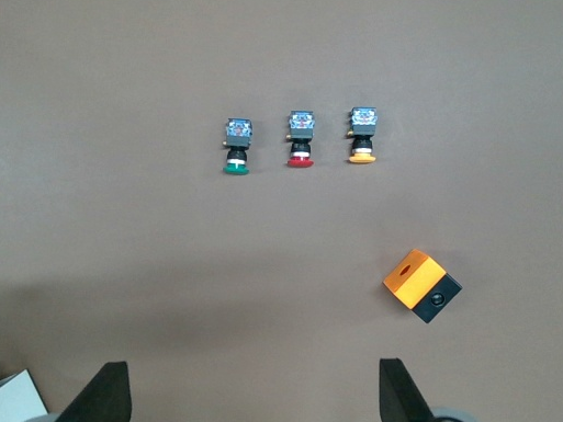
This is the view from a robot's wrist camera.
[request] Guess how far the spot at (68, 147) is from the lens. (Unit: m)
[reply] approximately 0.655 meters
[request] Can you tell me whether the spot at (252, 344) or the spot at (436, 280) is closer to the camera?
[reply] the spot at (436, 280)
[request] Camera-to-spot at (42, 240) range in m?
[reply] approximately 0.667 meters
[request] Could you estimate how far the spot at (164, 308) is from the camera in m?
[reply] approximately 0.671 meters
